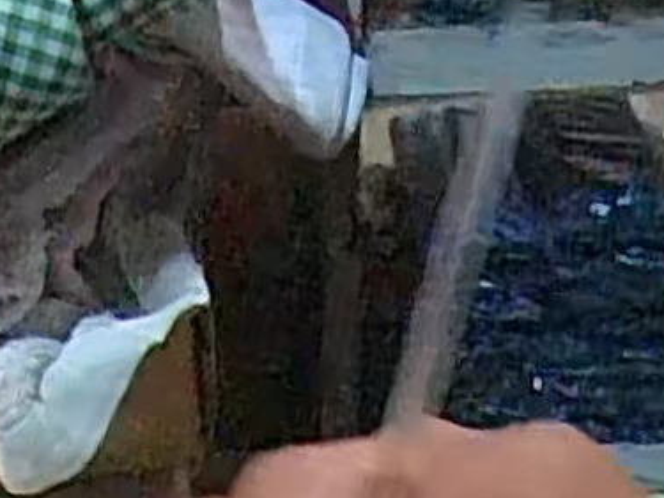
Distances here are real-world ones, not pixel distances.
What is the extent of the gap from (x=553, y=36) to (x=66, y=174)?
37.9 centimetres

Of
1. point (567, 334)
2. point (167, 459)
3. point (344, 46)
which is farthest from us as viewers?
point (567, 334)

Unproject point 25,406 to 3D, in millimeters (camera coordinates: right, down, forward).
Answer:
(-87, 45, 348)

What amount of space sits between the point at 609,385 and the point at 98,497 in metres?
0.498

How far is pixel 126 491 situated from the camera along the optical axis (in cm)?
41.8

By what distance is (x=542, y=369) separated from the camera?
83.3cm

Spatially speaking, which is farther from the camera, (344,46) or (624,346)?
(624,346)

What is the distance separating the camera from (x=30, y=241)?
37.2cm

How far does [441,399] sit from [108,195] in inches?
19.46

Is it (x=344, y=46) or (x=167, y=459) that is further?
(x=344, y=46)

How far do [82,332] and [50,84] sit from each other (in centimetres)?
8.2

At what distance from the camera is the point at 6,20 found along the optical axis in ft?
1.046

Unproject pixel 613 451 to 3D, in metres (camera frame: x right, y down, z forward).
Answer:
(0.181, 0.132, 0.857)

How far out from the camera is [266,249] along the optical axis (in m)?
0.490

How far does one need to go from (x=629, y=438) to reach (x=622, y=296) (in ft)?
0.376

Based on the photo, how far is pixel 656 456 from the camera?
2.866 ft

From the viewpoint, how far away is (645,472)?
2.888ft

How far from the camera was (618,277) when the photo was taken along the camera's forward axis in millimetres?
796

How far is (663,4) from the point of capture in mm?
698

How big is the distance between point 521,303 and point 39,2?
526 mm

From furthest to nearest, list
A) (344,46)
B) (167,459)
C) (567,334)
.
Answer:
(567,334) > (344,46) > (167,459)

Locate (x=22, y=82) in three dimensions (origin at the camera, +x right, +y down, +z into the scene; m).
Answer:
(-0.083, -0.045, 0.324)

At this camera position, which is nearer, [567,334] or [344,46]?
[344,46]
